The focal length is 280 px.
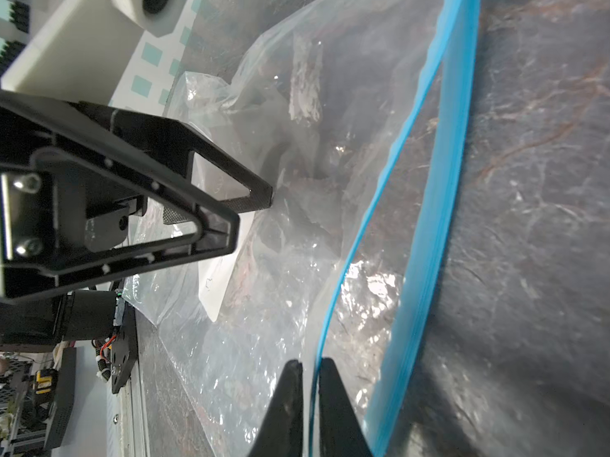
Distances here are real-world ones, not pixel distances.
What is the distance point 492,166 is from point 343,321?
0.277 feet

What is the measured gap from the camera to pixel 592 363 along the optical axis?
0.071 meters

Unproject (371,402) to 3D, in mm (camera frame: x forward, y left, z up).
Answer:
(113, -27, -65)

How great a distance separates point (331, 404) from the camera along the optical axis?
0.073 m

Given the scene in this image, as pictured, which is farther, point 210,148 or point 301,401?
point 210,148

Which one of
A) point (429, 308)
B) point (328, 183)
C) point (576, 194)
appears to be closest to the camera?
point (576, 194)

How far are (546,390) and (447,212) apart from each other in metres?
0.056

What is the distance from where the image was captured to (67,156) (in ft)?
0.298

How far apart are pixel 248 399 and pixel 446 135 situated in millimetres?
171

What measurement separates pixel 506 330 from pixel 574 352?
0.050ft

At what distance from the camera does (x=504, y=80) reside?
0.316 feet

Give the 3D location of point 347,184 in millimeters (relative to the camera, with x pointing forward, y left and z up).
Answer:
(141, -22, 21)

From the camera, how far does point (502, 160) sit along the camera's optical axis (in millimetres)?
93

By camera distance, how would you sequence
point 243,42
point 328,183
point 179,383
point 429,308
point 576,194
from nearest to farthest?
point 576,194 → point 429,308 → point 328,183 → point 179,383 → point 243,42

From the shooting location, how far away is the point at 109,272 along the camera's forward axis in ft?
0.343

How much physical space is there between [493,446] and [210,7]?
1.767 ft

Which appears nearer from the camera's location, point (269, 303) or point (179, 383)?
point (269, 303)

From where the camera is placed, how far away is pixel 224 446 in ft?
0.586

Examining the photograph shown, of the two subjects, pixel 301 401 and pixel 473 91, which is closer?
pixel 301 401

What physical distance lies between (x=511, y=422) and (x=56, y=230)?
0.157 meters

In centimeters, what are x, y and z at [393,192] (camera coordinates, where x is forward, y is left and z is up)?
(12.2, -3.9, 1.5)

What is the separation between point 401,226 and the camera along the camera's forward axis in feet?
0.382

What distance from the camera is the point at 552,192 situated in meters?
0.082
